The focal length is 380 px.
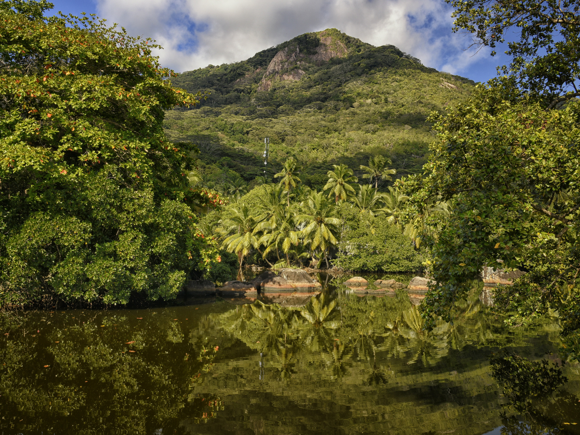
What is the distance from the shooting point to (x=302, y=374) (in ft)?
29.1

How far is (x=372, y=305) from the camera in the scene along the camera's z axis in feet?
66.9

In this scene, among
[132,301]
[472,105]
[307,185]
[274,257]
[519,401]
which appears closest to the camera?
[519,401]

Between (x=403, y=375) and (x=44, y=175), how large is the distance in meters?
13.8

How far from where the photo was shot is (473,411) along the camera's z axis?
22.3 feet

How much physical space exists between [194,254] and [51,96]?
34.5 ft

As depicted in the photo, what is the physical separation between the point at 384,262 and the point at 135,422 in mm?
33984

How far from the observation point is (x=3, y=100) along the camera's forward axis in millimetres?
13423

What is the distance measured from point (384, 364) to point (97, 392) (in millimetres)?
6576

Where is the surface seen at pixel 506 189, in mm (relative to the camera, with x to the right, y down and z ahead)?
(3178, -415, 5591)

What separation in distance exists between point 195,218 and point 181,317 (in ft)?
14.6

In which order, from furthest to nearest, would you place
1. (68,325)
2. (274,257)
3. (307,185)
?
1. (307,185)
2. (274,257)
3. (68,325)

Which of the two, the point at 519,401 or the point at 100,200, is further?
the point at 100,200

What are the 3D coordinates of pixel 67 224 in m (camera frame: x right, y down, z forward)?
(-8.15, 0.26, 13.82)

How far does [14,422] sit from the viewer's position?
5.88 metres

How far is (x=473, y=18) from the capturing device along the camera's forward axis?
8.38m

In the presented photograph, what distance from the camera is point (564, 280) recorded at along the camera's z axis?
243 inches

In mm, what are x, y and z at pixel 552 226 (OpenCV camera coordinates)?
(3857, 128, 5604)

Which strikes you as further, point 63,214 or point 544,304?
point 63,214

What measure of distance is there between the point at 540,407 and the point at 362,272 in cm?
3436

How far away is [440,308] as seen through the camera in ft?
19.3

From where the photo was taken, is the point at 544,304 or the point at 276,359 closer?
the point at 544,304

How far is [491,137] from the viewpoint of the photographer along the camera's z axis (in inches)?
236
